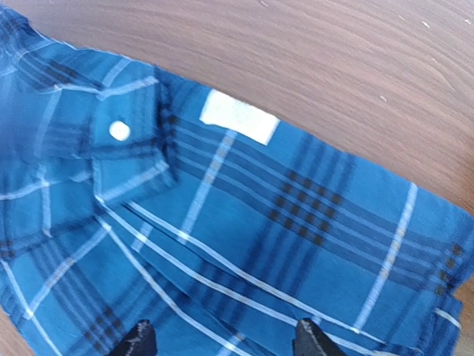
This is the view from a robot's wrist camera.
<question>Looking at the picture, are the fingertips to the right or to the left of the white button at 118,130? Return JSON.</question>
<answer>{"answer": "right"}</answer>
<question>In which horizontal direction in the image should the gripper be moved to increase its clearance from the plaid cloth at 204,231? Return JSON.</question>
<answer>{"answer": "right"}</answer>
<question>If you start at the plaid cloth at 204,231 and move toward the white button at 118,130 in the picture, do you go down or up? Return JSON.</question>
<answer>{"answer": "up"}</answer>
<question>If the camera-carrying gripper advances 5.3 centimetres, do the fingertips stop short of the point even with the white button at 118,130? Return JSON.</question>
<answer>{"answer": true}</answer>
